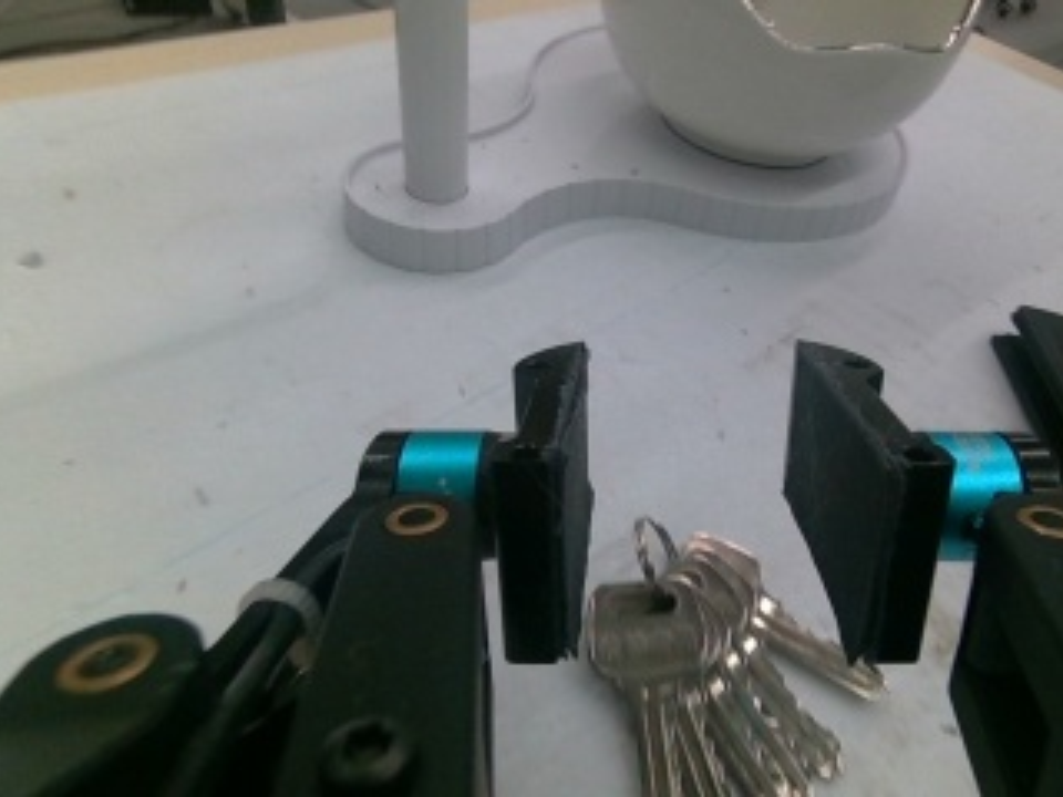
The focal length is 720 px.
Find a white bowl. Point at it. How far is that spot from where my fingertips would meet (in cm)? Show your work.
Where the fingertips would meet: pixel (689, 446), depth ≈ 11.4 cm
White bowl: pixel (782, 78), depth ≈ 23.2 cm
Forward = object depth - fingertip depth = 23.2 - 11.4 = 11.8 cm
Right of the fingertips ≈ 4.0 cm
Down from the fingertips ≈ -11.1 cm
Distance = √(forward² + right² + down²) = √(11.8² + 4.0² + (-11.1)²) = 16.7 cm
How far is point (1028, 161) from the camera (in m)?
0.37
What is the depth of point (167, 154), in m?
0.24
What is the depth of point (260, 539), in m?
0.16
